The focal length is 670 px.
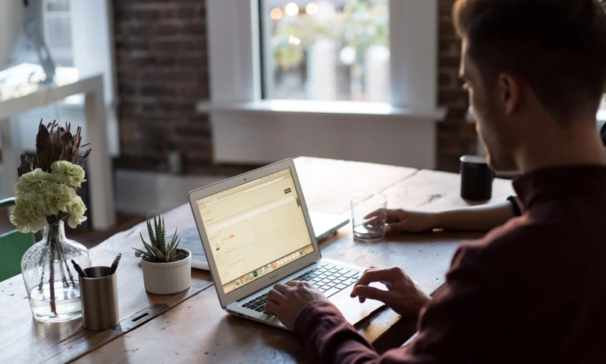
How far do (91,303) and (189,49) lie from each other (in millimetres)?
2631

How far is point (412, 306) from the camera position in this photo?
1.29 meters

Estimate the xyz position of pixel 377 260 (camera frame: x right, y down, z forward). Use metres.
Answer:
(0.18, 0.19, 1.59)

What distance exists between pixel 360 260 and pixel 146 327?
55 centimetres

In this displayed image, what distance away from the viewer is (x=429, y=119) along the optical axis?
3.23 metres

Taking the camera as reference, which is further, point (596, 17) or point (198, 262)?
point (198, 262)

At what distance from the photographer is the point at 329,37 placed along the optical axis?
3.55m

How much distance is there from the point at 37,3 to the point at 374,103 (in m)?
1.80

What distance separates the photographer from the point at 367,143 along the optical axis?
3422mm

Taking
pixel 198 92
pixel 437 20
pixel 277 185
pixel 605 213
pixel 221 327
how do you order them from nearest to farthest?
pixel 605 213, pixel 221 327, pixel 277 185, pixel 437 20, pixel 198 92

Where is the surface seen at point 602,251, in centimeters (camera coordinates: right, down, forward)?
(38, 9, 86)

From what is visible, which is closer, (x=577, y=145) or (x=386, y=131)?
(x=577, y=145)

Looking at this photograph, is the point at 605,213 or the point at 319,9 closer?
the point at 605,213

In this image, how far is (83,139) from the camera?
3.85 metres

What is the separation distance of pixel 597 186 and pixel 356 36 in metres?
2.71

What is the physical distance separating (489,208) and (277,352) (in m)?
0.87

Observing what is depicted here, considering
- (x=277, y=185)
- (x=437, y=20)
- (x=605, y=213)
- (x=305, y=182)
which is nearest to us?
(x=605, y=213)

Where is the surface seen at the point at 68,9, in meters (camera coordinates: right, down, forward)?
(-1.34, -0.99, 3.84)

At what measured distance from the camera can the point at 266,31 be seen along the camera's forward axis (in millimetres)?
3596

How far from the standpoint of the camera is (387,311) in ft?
4.37

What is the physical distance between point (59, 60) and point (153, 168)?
0.85 m

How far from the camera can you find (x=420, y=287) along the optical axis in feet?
4.62

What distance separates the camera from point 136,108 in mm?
3889
